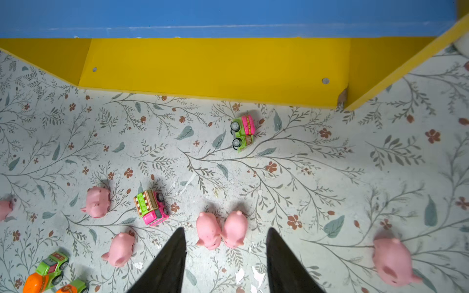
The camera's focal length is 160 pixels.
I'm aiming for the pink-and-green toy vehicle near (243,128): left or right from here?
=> Right, I think.
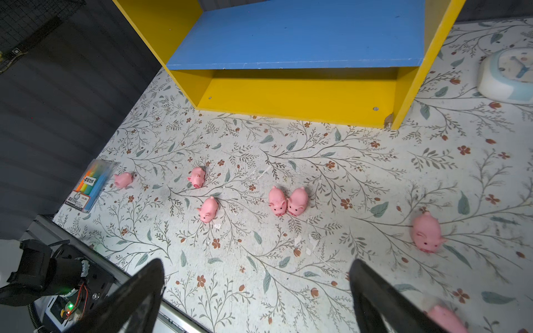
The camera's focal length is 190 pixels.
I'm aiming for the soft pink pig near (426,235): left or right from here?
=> Right, I think.
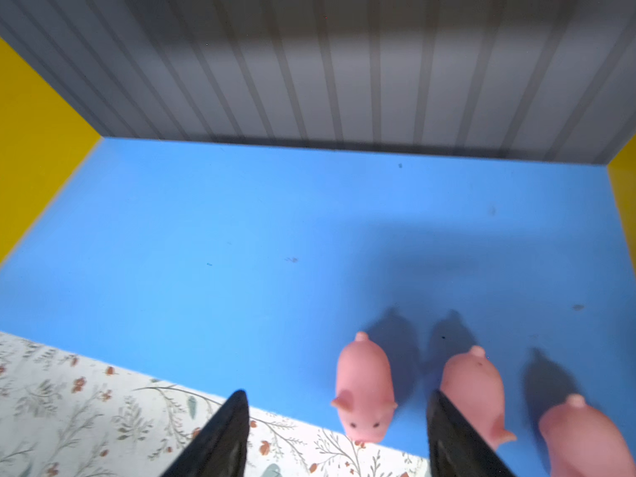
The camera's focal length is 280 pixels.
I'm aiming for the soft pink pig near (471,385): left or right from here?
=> Right, I think.
